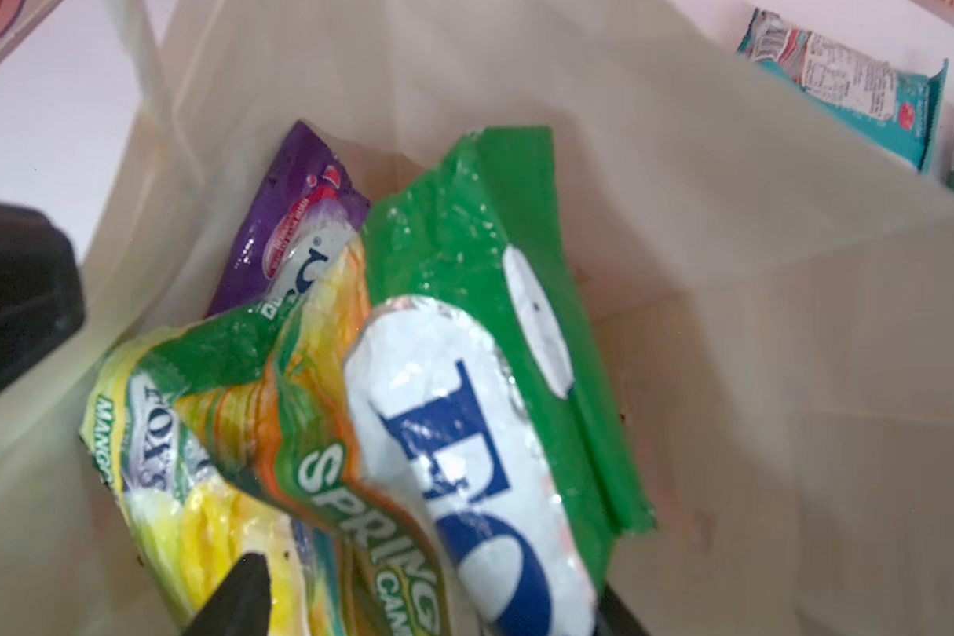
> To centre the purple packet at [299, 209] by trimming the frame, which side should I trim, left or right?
Right.
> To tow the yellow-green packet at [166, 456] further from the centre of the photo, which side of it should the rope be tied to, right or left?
Left.
